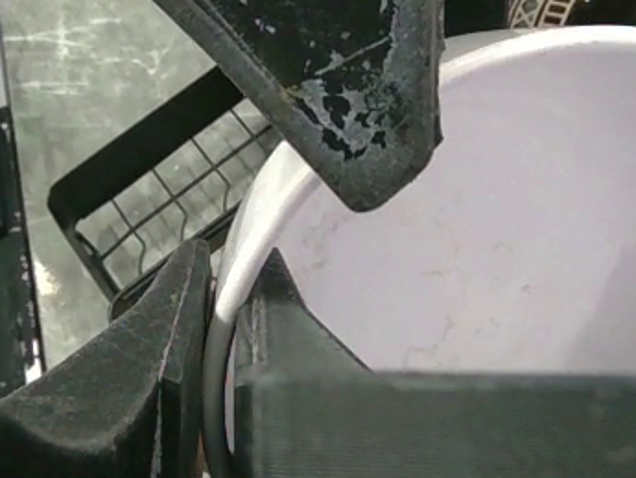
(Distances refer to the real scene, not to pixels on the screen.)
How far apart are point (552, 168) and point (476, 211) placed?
0.057 ft

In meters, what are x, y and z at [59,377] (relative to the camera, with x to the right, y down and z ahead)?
(-0.028, 0.015, 0.086)

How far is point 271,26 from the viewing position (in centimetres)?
9.7

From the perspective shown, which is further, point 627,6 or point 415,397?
point 627,6

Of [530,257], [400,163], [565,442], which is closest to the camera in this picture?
[565,442]

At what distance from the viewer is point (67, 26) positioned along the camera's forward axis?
65.6 centimetres

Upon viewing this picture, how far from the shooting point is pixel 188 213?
0.566m

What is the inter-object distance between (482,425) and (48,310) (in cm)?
55.2

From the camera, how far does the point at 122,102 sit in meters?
0.615

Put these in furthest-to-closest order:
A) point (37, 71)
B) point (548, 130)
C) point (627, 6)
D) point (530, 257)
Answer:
point (37, 71), point (627, 6), point (530, 257), point (548, 130)

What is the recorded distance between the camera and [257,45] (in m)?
0.098

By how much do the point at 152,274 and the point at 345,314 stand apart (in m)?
0.393

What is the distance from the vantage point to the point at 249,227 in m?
0.117

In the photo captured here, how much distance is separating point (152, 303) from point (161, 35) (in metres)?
0.567

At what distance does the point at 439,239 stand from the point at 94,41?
1.789 ft

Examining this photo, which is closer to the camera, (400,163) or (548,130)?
(400,163)

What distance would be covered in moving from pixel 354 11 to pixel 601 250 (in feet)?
0.331

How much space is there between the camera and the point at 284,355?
91 millimetres

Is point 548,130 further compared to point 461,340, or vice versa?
point 461,340

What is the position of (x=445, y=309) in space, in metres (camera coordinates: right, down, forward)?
(0.027, 0.015, 0.180)

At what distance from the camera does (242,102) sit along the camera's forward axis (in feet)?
1.948

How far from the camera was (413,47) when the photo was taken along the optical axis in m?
0.094

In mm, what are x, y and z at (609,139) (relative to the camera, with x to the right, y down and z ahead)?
(55, -19, 154)
